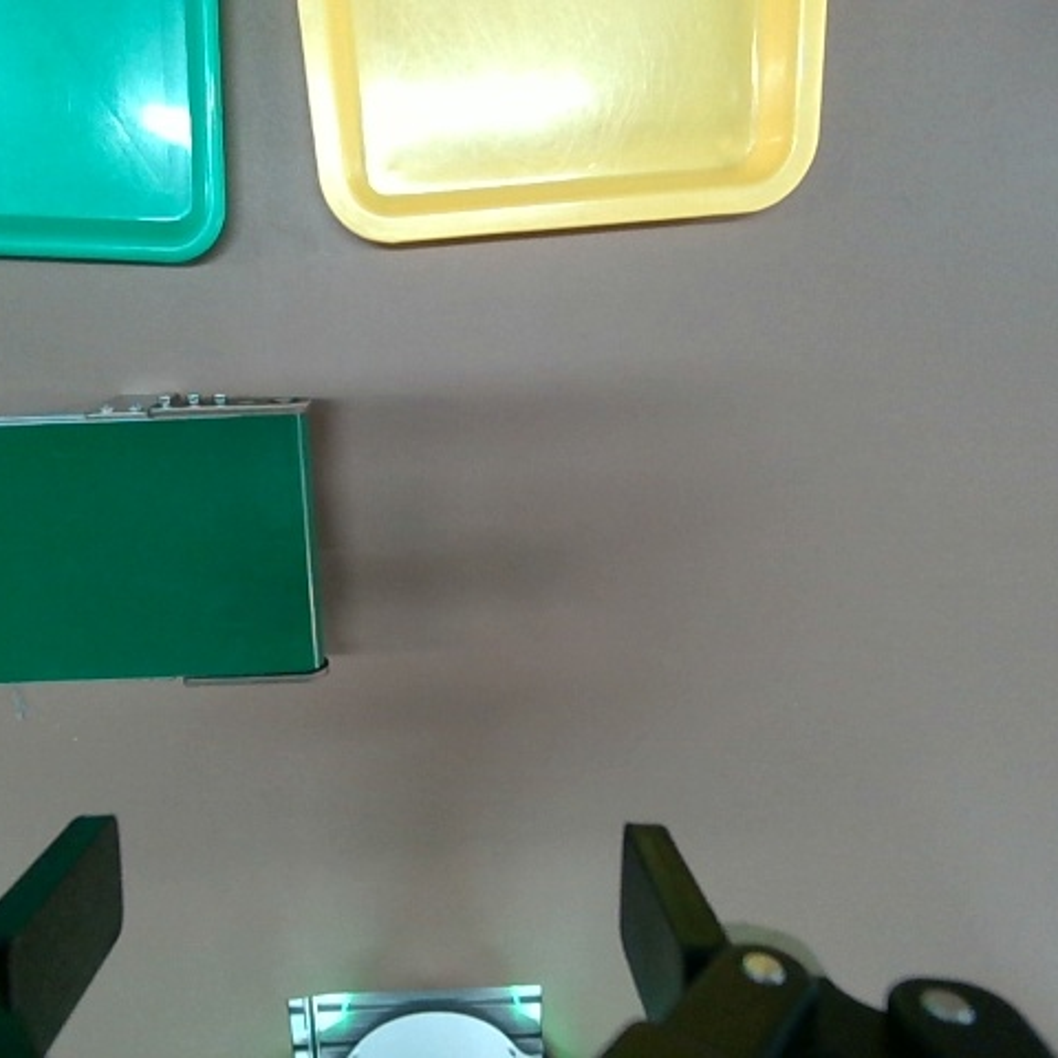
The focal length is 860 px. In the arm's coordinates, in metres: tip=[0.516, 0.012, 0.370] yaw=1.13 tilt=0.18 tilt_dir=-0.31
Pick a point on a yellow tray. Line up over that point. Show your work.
Yellow tray: at (466, 115)
Spot straight below the gripper: (395, 456)
Offset right in the picture: about 0.044 m
Offset up in the picture: about 0.189 m
Picture right, in the arm's axes = (cos(yaw), sin(yaw)) = (cos(1.13), sin(1.13)) = (0.427, 0.904)
Picture up, in the arm's axes = (-sin(yaw), cos(yaw)) = (-0.904, 0.427)
Move = offset right * picture right + offset up * picture up = 0.044 * (0.427, 0.904) + 0.189 * (-0.904, 0.427) = (-0.152, 0.120) m
Goal = tip + move = (0.516, 0.012) + (-0.152, 0.120) = (0.364, 0.132) m
Distance to move = sqrt((-0.152)^2 + 0.120^2) = 0.194 m
Lined up before the move (within 0.02 m)? 0.194 >= 0.02, so no
